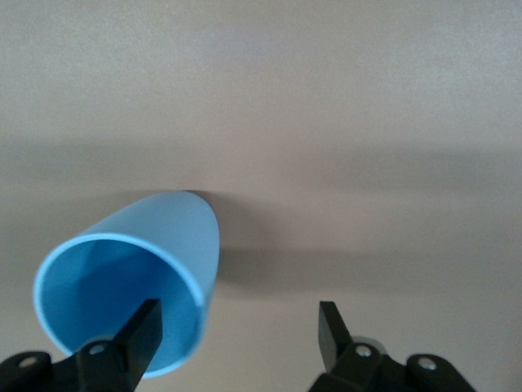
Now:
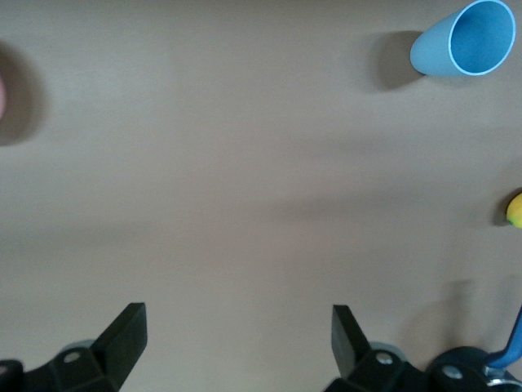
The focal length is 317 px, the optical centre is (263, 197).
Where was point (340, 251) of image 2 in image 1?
[298, 279]
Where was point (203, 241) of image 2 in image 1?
[21, 219]
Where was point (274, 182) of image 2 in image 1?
[159, 110]
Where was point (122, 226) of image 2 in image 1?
out of view
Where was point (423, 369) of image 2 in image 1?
on the gripper
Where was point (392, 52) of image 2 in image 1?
out of view
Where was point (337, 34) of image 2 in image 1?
out of view
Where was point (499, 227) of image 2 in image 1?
out of view
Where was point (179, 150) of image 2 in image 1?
out of view
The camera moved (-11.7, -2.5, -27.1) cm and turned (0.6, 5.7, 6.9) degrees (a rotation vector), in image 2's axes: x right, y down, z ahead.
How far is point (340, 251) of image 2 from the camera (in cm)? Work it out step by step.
Same point in image 1: (298, 279)
Lens distortion: small
Corrected for the turn = (298, 279) rotated by (-0.6, -5.7, -6.9) degrees = (276, 279)
Shift in x = 276 - 340 = -64 px
Pixels from centre = 276 - 263 = 13 px
Depth = (focal length × move right - pixels from centre × move ahead) / shift = (317 × (-11.7) - 13 × (-27.1)) / (-64) = (-3708.9 - (-352.3)) / (-64) = -3356.6 / (-64) = 52.4 cm
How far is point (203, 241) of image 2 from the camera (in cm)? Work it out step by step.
Same point in image 1: (21, 219)
Lens distortion: small
Corrected for the turn = (21, 219) rotated by (-0.6, -5.7, -6.9) degrees = (-28, 258)
Shift in x = -28 - 203 = -231 px
Pixels from centre = -28 - 263 = -291 px
Depth = (focal length × move right - pixels from centre × move ahead) / shift = (317 × (-11.7) - (-291) × (-27.1)) / (-231) = (-3708.9 - 7886.1) / (-231) = -11595 / (-231) = 50.2 cm
